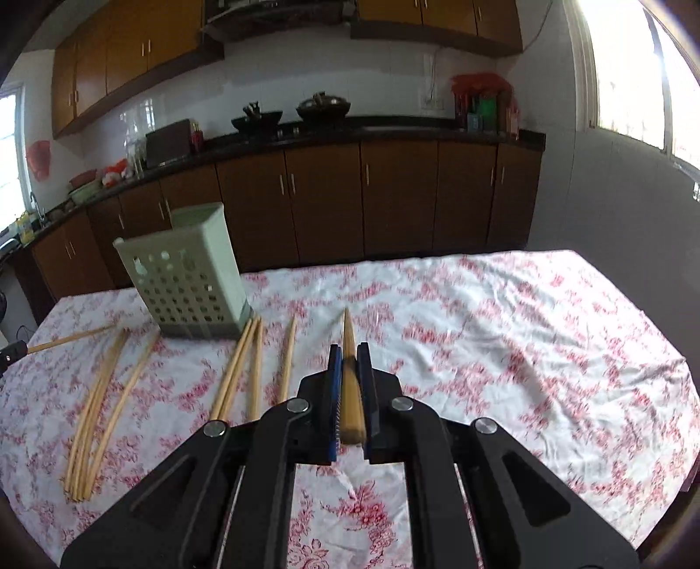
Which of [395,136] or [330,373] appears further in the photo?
[395,136]

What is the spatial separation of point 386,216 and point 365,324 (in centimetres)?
122.8

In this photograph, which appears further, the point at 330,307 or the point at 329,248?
the point at 329,248

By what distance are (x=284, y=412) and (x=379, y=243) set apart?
1501mm

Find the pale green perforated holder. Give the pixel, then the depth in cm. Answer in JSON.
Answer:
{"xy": [193, 284], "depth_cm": 24.6}

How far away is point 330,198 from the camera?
1361 mm

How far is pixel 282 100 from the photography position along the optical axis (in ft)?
4.855

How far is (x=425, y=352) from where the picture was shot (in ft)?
0.868

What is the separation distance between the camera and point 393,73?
4.671 ft

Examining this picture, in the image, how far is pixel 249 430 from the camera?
0.072 metres

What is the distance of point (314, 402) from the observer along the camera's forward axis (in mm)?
84

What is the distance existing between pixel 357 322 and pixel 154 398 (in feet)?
0.819

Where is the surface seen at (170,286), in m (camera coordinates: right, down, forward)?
(-0.193, 0.003, 0.246)

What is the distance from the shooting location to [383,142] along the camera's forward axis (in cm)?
121.3

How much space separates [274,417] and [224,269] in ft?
0.714

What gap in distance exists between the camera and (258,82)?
1.383 metres

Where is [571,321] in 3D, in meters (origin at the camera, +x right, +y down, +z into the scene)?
(0.302, 0.051, 0.273)

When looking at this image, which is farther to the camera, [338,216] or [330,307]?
[338,216]
